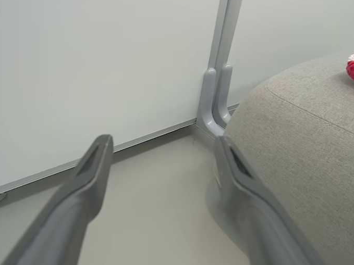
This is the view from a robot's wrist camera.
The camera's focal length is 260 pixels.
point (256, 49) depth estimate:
797 mm
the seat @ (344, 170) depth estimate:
340 mm
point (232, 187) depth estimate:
88 mm
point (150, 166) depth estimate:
705 mm
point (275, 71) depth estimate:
933 mm
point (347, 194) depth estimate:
338 mm
